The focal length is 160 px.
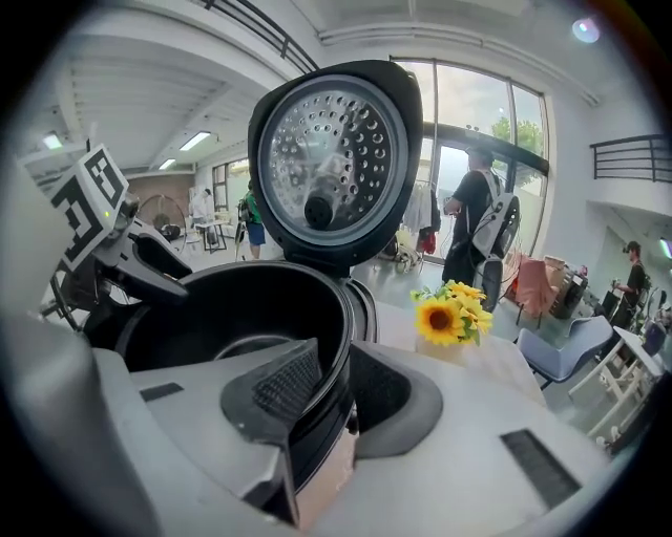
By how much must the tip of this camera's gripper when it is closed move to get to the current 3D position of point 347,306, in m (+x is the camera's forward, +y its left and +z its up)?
(0.036, -0.018, 0.014)

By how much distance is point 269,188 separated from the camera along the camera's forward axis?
239 mm

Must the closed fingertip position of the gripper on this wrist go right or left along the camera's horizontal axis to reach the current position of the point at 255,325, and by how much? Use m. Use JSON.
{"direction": "left", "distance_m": 0.098}

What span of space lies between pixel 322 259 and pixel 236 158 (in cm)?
543.9

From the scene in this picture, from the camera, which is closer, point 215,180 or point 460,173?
point 460,173

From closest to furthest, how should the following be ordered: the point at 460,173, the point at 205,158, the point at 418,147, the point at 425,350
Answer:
the point at 418,147 < the point at 425,350 < the point at 460,173 < the point at 205,158

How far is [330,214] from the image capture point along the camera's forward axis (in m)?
0.215

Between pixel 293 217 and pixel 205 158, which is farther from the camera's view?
pixel 205 158

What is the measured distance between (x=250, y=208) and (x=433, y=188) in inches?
126.89

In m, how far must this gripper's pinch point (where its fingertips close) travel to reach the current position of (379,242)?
0.129

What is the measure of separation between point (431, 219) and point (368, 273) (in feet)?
4.322

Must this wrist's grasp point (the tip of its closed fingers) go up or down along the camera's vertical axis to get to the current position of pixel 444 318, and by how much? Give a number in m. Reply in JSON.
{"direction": "down", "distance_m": 0.045}

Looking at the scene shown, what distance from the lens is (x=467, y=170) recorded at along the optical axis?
214.1cm

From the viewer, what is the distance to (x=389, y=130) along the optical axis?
0.441ft

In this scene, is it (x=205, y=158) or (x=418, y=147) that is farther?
(x=205, y=158)

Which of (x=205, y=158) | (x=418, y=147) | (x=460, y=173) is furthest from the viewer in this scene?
(x=205, y=158)

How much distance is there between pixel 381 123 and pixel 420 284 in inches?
96.98

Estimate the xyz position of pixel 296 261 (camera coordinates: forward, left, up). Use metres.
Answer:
(0.259, 0.065, 0.005)

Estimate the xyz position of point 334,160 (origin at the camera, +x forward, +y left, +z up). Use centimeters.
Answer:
(18.3, 0.1, 13.4)

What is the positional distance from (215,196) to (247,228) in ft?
13.523

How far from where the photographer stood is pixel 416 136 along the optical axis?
0.123m

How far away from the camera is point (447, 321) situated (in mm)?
242

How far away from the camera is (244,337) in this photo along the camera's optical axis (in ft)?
0.598

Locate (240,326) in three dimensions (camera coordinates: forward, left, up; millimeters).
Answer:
(181, 123, -81)

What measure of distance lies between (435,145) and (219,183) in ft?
20.614

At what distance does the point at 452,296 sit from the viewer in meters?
0.269

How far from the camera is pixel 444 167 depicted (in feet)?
7.548
